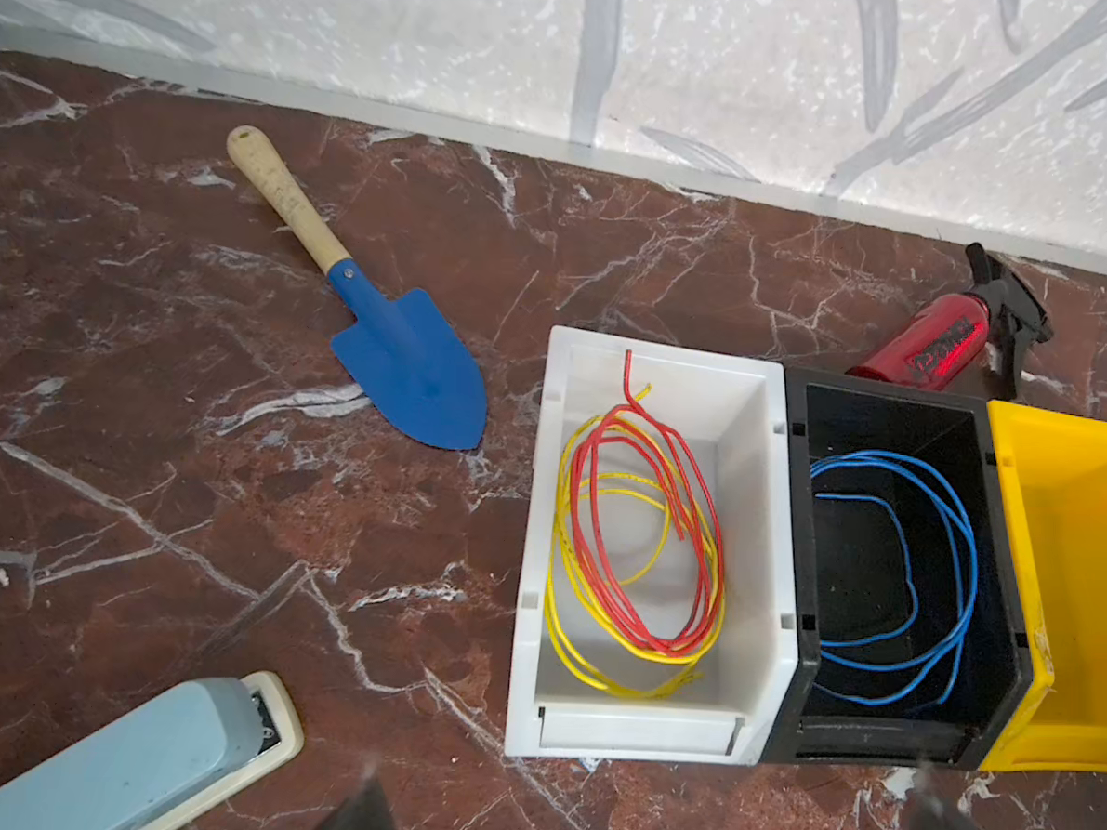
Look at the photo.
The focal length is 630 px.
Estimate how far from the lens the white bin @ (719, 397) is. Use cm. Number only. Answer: 33.2
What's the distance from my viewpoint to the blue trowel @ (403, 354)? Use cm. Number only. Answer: 35.4
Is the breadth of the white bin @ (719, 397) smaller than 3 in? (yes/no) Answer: No
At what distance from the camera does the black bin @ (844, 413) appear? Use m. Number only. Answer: 0.345
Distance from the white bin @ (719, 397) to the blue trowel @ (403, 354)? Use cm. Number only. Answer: 17.9
